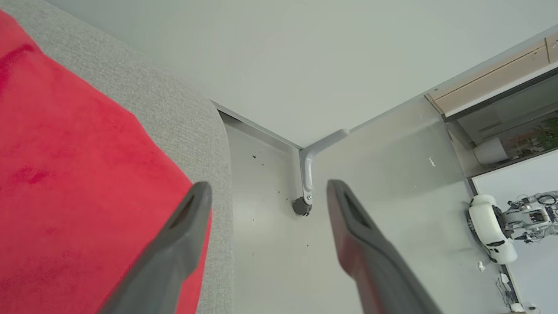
1. What depth would a depth sensor at the camera report for the spot at (293,65) (cm)? Leave out the unit.
71.2
2. Next, the distance between the spot at (196,138) and the spot at (254,55). [cm] Leave out the unit.
38.9
3. Does the spot at (15,163) lie beyond 30 centimetres of the camera? Return a boolean.
false
4. Identify whichever of the spot at (196,138) and the spot at (254,55) lies farther from the camera.
spot at (254,55)
5. When you look at this photo, can you tell me which of the two, the spot at (82,251) or the spot at (98,124), is positioned farther away from the camera that took it?
spot at (98,124)
